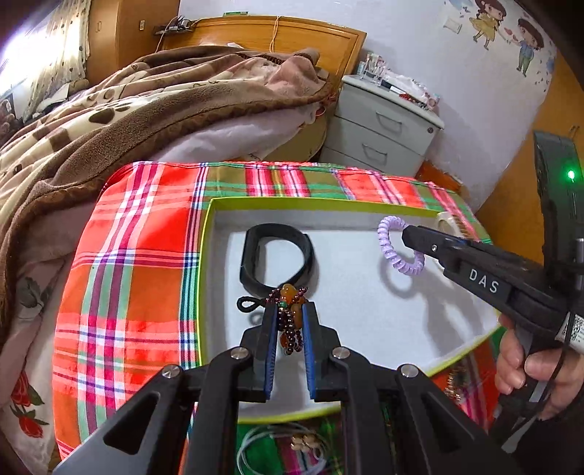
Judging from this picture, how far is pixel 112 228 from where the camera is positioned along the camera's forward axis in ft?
0.521

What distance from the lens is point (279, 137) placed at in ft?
1.645

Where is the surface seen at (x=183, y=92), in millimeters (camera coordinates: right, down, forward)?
(-202, -306, 317)

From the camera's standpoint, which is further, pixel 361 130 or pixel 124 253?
pixel 361 130

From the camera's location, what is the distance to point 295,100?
45.9 centimetres

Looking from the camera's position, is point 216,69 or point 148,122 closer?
point 148,122

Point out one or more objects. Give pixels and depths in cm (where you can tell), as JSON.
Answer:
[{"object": "tray", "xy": [329, 205], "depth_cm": 18.8}, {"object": "black band", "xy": [277, 255]}]

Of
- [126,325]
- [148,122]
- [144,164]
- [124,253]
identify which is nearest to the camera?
[126,325]

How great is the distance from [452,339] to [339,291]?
12.5 cm

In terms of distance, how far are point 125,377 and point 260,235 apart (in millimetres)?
145

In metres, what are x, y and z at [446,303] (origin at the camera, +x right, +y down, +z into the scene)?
(0.158, 0.052, 0.180)

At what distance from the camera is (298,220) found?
7.54 inches

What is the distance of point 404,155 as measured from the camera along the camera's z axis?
703mm

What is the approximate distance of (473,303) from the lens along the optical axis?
0.189 m

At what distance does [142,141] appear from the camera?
0.272 metres

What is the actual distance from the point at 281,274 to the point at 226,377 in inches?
4.23

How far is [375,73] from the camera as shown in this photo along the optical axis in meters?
0.575

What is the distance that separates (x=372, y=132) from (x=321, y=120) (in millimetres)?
194
